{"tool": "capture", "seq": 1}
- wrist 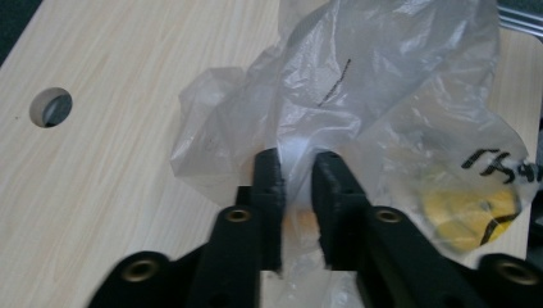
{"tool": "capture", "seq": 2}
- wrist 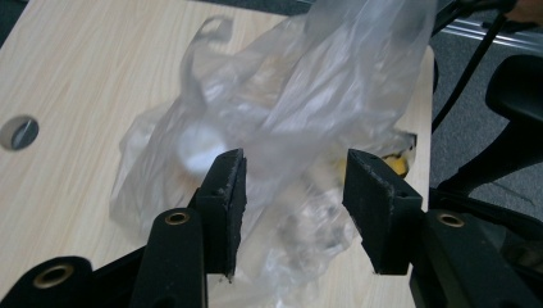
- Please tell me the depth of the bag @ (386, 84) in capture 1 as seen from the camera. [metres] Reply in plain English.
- It's 0.150 metres away.
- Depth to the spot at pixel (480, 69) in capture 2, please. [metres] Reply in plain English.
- Close to 1.119 metres.
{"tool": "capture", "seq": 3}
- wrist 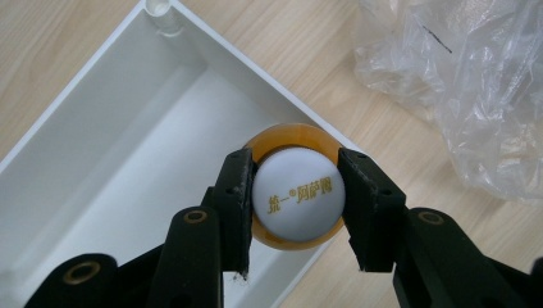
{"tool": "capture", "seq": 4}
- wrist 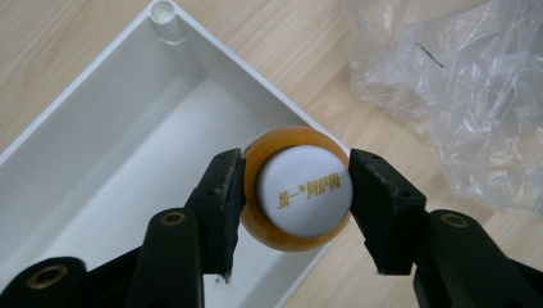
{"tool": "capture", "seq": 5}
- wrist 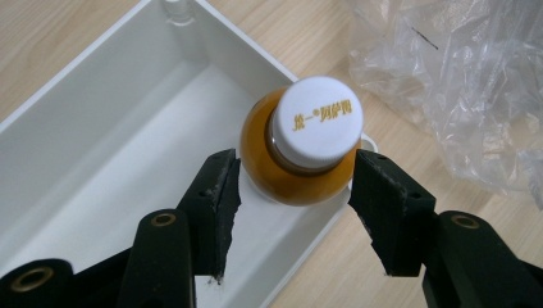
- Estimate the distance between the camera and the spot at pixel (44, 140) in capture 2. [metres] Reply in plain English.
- Depth: 0.350 metres.
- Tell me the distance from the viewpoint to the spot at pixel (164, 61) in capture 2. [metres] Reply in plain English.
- It's roughly 0.384 metres from the lens.
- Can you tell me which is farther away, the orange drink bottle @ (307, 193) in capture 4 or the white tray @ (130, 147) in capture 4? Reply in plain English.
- The white tray is more distant.
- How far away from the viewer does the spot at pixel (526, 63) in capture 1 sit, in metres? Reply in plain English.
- About 0.308 metres from the camera.
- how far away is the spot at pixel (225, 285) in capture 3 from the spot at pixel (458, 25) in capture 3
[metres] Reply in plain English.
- About 0.266 metres apart.
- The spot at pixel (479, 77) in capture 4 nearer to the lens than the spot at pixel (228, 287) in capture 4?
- Yes
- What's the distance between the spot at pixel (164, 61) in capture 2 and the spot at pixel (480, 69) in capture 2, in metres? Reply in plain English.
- Roughly 1.257 metres.
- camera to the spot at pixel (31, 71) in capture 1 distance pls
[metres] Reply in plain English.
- About 0.325 metres.
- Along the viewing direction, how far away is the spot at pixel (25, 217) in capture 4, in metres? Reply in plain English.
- The camera is 0.220 metres from the spot at pixel (25, 217) in capture 4.
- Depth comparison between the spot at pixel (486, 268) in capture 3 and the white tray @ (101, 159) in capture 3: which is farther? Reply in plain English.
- I'd go with the white tray @ (101, 159) in capture 3.
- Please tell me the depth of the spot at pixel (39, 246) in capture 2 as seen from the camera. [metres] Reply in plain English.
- Around 0.312 metres.
